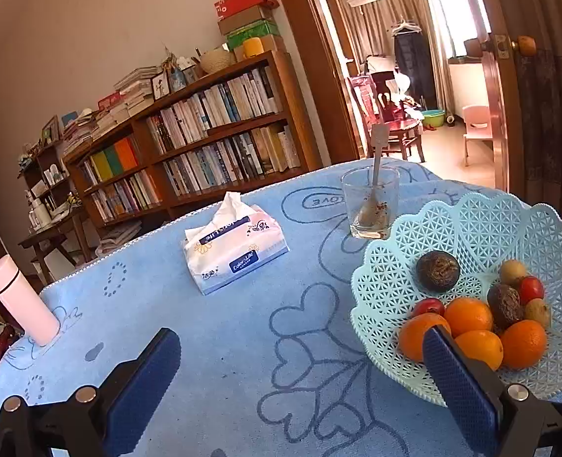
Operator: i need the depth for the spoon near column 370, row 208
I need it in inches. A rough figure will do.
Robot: about 13 in
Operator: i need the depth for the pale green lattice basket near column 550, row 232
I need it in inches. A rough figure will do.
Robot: about 8 in
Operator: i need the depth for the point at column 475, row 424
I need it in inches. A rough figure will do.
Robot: about 2 in
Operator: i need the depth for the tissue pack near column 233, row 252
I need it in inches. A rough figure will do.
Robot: about 14 in
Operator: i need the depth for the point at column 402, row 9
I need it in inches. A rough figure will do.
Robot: about 141 in
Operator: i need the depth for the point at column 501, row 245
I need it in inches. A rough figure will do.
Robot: about 9 in
